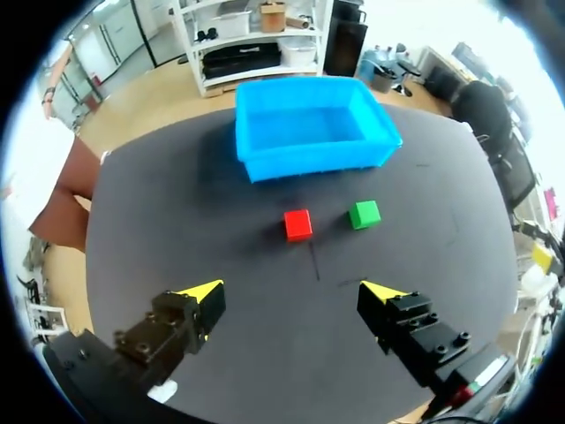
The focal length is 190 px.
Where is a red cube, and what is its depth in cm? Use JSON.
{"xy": [297, 220], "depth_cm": 22.3}
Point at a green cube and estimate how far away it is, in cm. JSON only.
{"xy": [364, 214], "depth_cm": 22.4}
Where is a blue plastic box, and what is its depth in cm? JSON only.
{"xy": [298, 124], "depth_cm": 30.2}
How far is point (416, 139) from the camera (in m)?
0.32
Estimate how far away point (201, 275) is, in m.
0.22
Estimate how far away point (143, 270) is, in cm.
21.6
